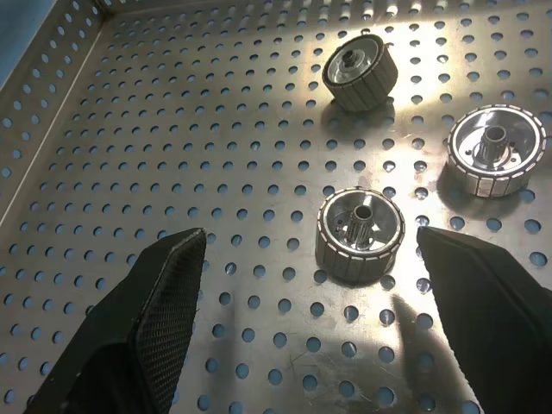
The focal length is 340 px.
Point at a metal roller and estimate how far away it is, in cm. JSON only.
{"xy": [359, 75], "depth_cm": 17.6}
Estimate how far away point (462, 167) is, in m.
0.149
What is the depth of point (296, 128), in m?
0.201
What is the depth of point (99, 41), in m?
0.295
